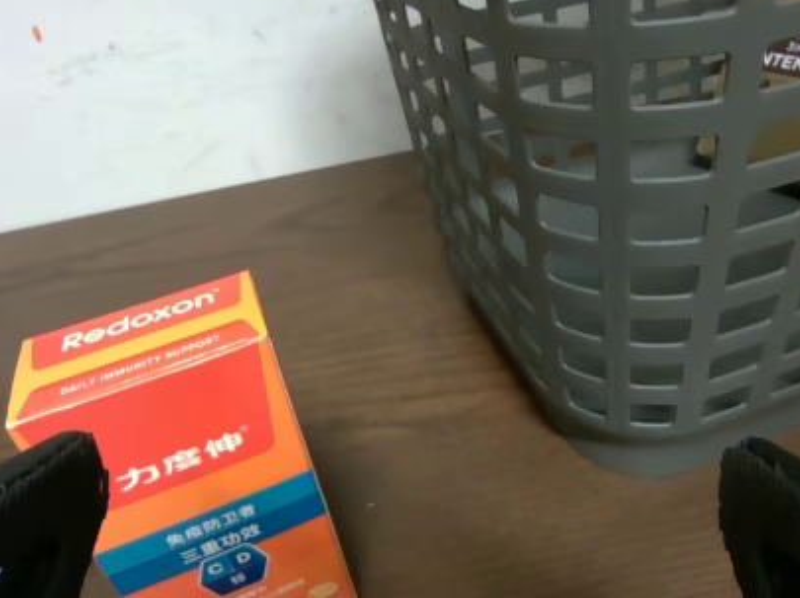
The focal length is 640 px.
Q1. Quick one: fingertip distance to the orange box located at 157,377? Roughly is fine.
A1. 0.10 m

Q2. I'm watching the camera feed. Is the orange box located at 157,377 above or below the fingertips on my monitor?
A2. above

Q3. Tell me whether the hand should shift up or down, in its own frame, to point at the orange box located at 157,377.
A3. down

